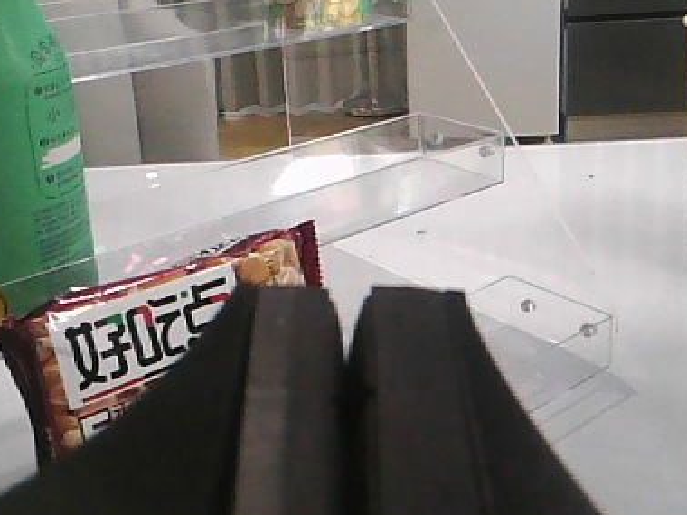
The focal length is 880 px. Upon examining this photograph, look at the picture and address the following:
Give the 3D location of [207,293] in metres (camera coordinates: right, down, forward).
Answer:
(-0.057, 0.015, 0.377)

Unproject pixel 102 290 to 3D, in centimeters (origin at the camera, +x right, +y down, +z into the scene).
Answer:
(-9.6, 1.2, 35.7)

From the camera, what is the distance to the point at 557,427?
1.565 ft

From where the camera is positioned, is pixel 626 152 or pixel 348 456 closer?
pixel 348 456

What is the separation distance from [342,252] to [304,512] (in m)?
0.629

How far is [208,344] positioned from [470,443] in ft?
0.100

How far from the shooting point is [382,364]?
0.303 ft

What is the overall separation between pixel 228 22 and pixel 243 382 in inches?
16.59

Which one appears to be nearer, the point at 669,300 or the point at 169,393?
the point at 169,393

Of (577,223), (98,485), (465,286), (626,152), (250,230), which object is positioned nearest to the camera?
(98,485)

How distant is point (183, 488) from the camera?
0.236ft

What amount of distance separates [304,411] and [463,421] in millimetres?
15

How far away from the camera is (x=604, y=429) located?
1.549 ft

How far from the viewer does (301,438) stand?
8.4 cm

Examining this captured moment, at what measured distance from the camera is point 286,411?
87 mm

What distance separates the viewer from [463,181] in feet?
1.717

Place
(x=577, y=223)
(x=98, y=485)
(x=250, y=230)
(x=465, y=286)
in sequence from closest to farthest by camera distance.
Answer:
(x=98, y=485)
(x=250, y=230)
(x=465, y=286)
(x=577, y=223)

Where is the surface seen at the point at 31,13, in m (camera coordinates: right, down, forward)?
(-0.127, -0.099, 0.353)

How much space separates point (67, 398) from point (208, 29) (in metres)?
0.223

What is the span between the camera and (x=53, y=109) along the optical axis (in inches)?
14.08

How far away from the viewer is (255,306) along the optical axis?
0.346 feet

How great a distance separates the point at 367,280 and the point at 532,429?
0.568 m

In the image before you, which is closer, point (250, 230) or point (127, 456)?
point (127, 456)
